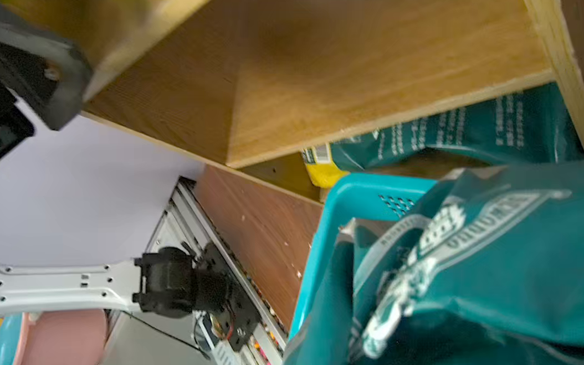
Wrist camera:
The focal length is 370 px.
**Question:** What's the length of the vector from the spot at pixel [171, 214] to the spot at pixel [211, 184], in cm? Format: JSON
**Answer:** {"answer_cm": 15.7}

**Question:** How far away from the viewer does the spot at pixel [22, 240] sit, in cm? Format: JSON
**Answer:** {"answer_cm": 74.7}

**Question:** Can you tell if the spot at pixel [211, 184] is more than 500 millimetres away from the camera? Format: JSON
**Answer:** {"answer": true}

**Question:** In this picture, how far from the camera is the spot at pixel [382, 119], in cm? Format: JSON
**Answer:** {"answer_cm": 26.8}

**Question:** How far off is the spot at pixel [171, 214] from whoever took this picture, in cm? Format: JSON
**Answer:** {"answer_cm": 82.6}

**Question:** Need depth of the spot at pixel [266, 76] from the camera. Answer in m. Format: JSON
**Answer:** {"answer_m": 0.381}

